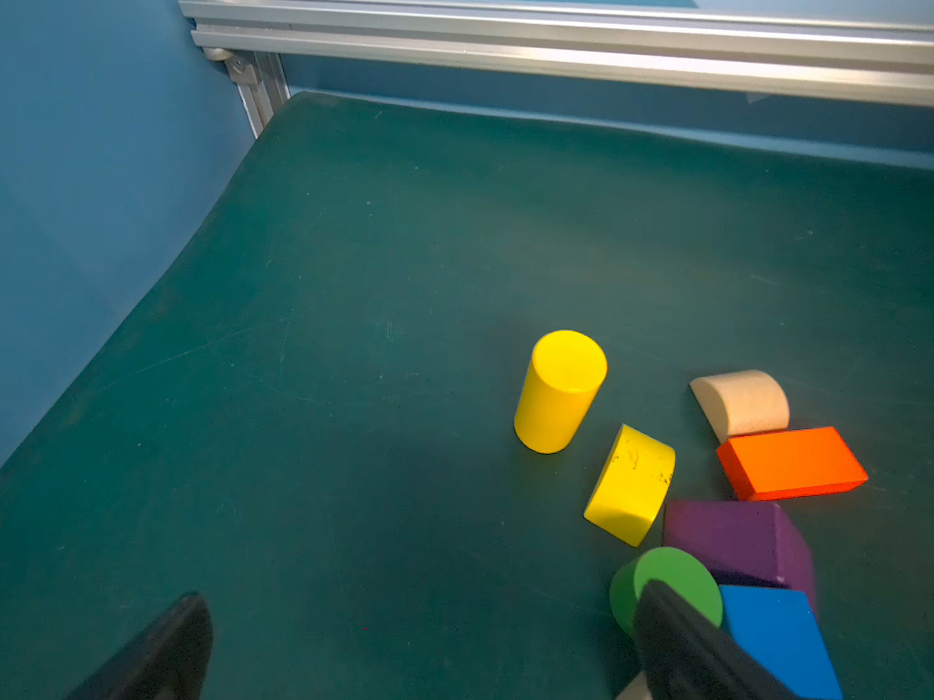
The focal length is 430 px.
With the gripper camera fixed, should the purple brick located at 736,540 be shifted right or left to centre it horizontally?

left

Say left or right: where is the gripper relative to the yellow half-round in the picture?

left

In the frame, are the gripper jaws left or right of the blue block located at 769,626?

left

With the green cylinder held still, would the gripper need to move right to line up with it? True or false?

true

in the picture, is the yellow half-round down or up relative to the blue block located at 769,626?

up

